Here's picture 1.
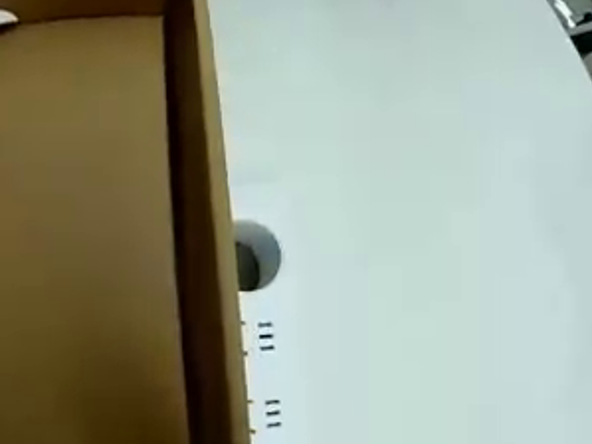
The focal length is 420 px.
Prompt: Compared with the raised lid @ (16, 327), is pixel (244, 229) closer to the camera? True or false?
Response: false

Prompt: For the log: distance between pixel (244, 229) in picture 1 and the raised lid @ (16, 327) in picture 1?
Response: 13.7 cm

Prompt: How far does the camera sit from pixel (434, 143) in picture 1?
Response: 31.0 cm

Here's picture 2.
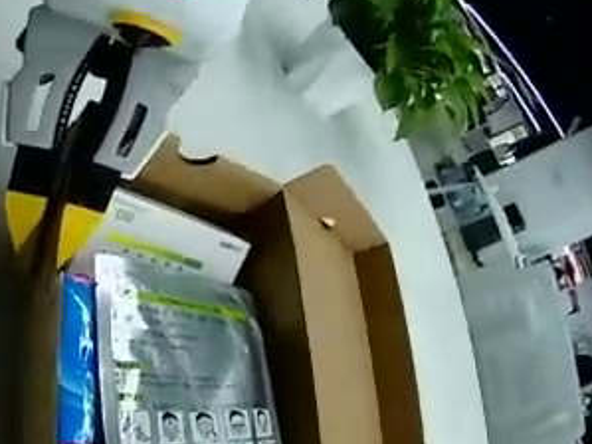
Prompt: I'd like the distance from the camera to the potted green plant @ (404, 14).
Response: 56.2 cm

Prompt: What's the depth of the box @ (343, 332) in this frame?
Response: 32.8 cm

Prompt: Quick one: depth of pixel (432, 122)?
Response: 65.5 cm

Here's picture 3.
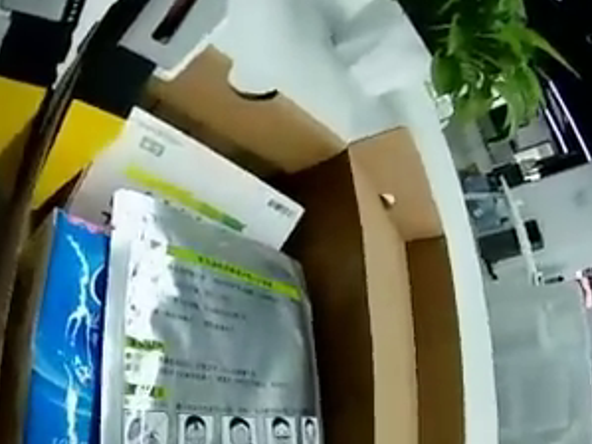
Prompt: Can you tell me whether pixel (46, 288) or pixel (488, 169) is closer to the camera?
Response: pixel (46, 288)

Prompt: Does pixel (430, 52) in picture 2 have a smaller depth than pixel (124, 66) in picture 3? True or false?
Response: false

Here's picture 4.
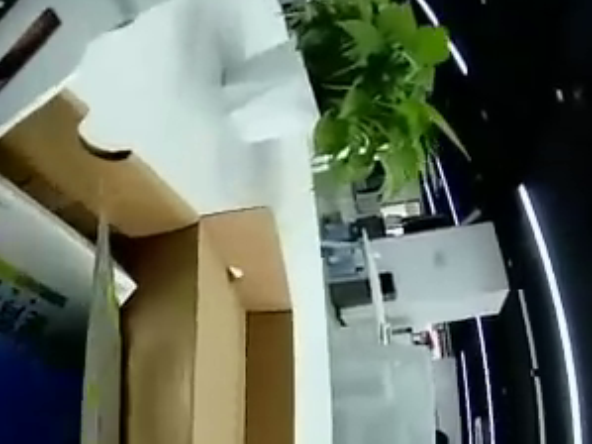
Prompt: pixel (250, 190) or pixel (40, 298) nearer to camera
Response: pixel (40, 298)

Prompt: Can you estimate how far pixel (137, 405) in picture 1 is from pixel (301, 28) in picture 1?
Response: 28.6 cm

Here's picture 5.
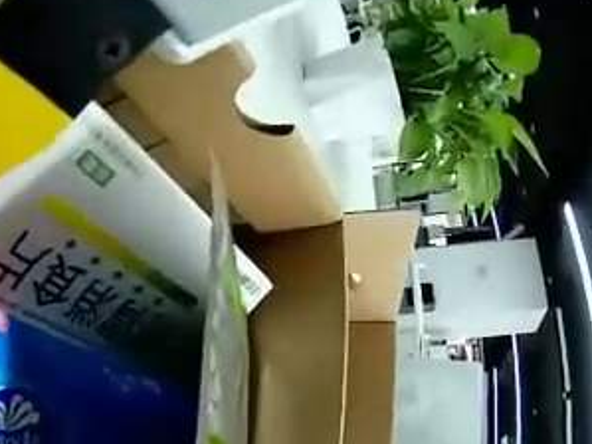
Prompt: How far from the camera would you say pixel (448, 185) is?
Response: 58.5 cm

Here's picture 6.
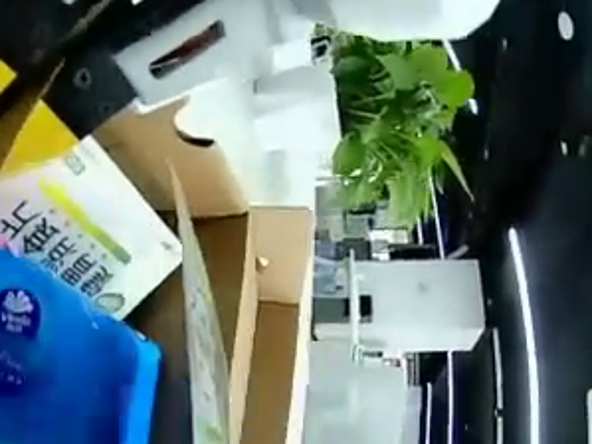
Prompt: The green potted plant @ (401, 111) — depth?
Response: 60.1 cm

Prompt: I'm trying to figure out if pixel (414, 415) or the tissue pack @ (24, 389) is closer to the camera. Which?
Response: the tissue pack @ (24, 389)

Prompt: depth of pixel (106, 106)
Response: 11.3 cm

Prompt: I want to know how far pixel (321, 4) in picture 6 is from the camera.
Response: 11.0 cm

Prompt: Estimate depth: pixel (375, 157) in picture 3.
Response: 26.7 cm

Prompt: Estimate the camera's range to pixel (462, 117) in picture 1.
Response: 33.5 cm

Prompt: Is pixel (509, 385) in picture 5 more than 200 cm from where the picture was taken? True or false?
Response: true

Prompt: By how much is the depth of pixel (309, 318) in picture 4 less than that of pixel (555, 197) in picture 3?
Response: 400.1 cm

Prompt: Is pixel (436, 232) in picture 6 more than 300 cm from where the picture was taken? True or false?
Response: true

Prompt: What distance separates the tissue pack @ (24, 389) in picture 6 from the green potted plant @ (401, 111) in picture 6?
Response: 59.5 cm

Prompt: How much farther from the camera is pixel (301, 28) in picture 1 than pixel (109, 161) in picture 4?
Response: 13.6 cm

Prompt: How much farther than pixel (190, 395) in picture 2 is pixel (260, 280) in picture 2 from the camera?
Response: 8.8 cm

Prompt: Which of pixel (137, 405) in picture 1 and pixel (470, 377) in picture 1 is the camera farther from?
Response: pixel (470, 377) in picture 1

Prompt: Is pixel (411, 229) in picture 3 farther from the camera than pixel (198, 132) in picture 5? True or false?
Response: true

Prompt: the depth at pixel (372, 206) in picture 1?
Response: 26.8 cm

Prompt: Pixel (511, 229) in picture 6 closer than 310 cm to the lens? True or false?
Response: false

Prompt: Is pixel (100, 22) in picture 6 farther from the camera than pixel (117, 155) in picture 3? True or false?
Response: false

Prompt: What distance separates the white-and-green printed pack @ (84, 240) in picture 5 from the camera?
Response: 10.5 cm

